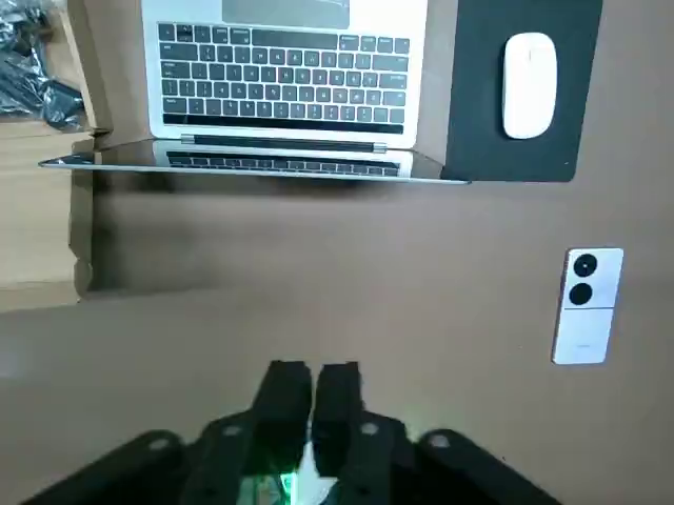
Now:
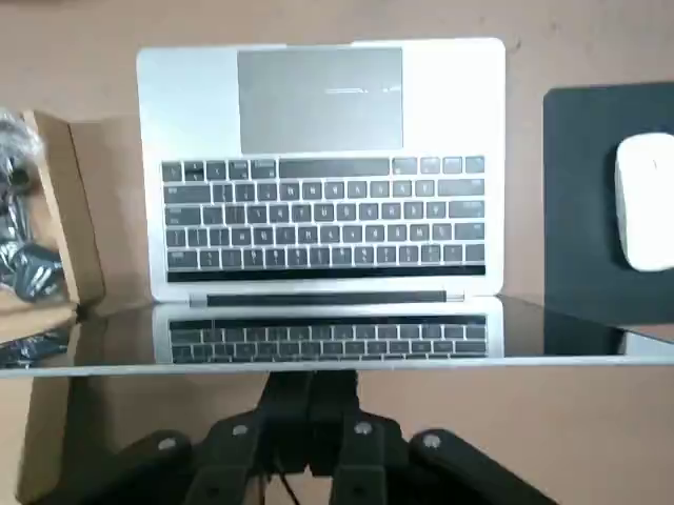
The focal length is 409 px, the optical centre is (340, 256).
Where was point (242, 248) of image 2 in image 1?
[222, 99]
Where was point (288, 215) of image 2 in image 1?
[258, 75]
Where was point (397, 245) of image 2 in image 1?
[339, 106]
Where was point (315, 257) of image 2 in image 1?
[277, 110]
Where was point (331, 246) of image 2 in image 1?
[290, 103]
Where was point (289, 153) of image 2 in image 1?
[260, 24]
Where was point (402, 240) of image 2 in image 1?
[344, 102]
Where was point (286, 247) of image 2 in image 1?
[256, 101]
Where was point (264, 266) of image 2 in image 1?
[239, 115]
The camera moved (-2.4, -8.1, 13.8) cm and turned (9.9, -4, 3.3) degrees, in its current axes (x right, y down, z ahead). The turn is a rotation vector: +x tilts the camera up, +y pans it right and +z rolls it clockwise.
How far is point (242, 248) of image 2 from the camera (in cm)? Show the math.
Match in image 1: (222, 99)
Lens distortion: small
Corrected for the turn = (222, 99) rotated by (-9.9, 4, -3.3) degrees = (251, 183)
Disparity in y = 183 - 248 = -65 px
Pixels from centre = 183 - 256 = -73 px
Depth = (focal length * move down - pixels from centre * move ahead) / disparity = (409 * (-8.1) - (-73) * 13.8) / (-65) = (-3312.9 - (-1007.4)) / (-65) = -2305.5 / (-65) = 35.5 cm
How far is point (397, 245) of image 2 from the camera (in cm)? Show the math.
Match in image 1: (339, 106)
Lens distortion: small
Corrected for the turn = (339, 106) rotated by (-9.9, 4, -3.3) degrees = (361, 181)
Disparity in y = 181 - 245 = -64 px
Pixels from centre = 181 - 256 = -75 px
Depth = (focal length * move down - pixels from centre * move ahead) / disparity = (409 * (-8.1) - (-75) * 13.8) / (-64) = (-3312.9 - (-1035)) / (-64) = -2277.9 / (-64) = 35.6 cm
